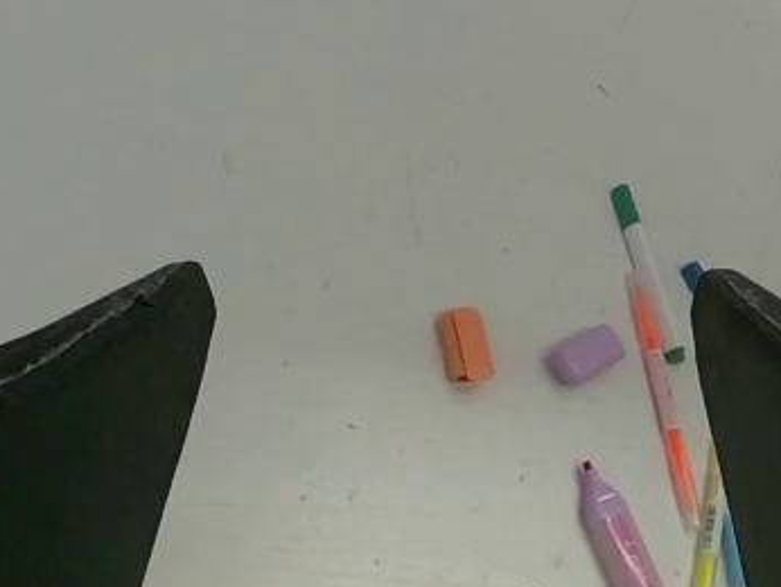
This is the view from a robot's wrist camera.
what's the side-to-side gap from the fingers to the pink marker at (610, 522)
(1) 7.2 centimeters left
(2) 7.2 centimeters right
2
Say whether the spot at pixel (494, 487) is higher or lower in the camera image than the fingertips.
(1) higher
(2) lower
2
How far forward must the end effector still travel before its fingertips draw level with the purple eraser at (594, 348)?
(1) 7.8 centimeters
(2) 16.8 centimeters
2
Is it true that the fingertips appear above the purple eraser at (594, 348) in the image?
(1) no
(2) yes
2
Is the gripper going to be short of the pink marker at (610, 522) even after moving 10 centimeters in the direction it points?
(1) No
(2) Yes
1
